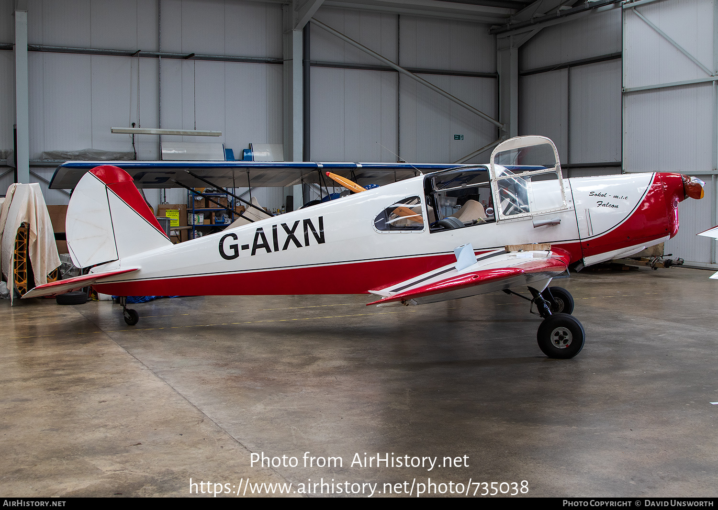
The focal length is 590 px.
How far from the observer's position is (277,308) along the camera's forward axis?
9.17 meters

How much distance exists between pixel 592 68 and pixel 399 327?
47.0 feet

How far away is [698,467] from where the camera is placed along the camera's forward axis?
3391 mm

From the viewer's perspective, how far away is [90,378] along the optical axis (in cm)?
529

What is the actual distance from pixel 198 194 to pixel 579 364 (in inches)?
276

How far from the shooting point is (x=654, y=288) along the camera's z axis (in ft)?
35.4

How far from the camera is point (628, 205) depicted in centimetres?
616

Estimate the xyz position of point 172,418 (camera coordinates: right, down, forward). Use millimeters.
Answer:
(-1362, 1191, 4281)

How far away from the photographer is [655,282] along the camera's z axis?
11.6 meters

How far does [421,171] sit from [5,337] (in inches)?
339

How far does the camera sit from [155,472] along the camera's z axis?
338 centimetres

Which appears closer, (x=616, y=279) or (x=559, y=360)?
(x=559, y=360)

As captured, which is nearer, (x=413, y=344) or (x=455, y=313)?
(x=413, y=344)

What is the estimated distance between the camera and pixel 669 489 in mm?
3137

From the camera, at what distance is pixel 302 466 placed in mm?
3434

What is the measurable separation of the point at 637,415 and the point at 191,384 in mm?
3582

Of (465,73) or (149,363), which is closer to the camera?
(149,363)

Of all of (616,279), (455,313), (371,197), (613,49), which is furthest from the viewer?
(613,49)

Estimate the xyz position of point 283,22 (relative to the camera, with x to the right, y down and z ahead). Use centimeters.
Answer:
(-232, -713, 1798)

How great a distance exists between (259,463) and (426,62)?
18.5m

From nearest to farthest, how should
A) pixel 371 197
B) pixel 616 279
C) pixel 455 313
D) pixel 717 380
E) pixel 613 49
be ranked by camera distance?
pixel 717 380 → pixel 371 197 → pixel 455 313 → pixel 616 279 → pixel 613 49

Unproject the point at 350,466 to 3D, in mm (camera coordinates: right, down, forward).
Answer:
(-49, 1236, 3428)

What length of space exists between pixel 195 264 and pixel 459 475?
4451 millimetres
